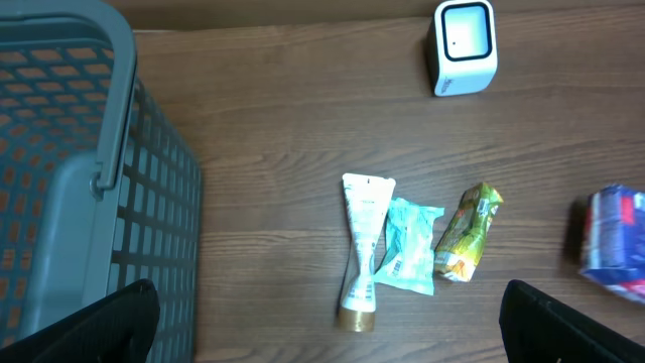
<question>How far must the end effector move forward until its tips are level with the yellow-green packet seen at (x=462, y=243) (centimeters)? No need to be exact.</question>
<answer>28</answer>
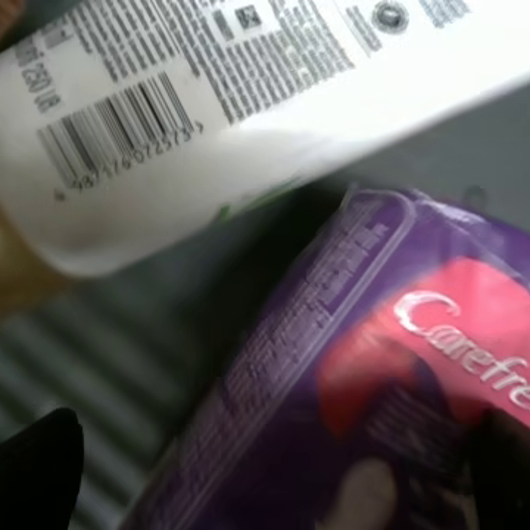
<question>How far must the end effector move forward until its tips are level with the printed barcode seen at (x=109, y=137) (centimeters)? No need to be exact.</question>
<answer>2</answer>
